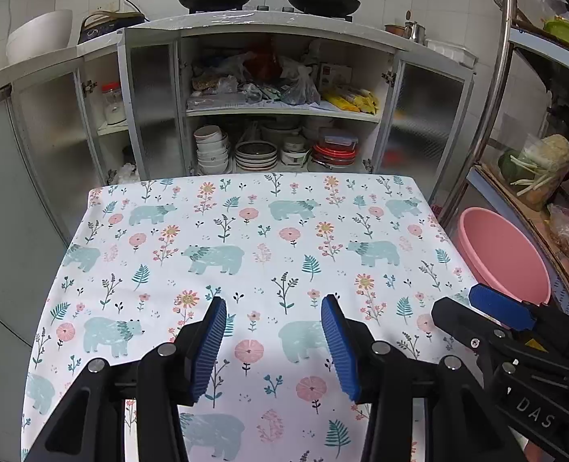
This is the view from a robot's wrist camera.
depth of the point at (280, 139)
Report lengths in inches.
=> It's about 47.7 inches away.
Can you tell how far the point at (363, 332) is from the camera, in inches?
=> About 3.5 inches.
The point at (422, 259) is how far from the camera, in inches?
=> About 10.8 inches from the camera.
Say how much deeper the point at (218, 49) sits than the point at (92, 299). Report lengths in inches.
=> Roughly 31.9 inches farther from the camera.
